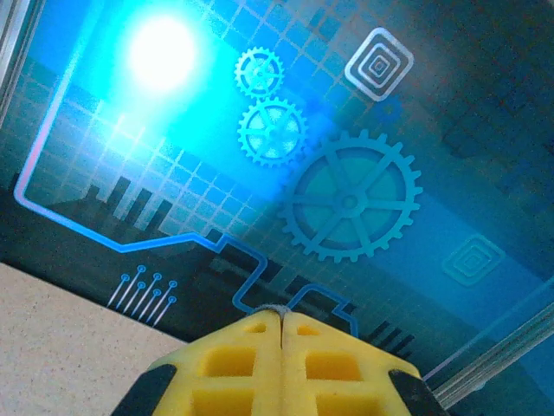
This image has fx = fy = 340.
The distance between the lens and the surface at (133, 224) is 655 mm.
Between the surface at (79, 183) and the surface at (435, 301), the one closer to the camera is the surface at (79, 183).
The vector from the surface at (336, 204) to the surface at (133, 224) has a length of 398 mm.
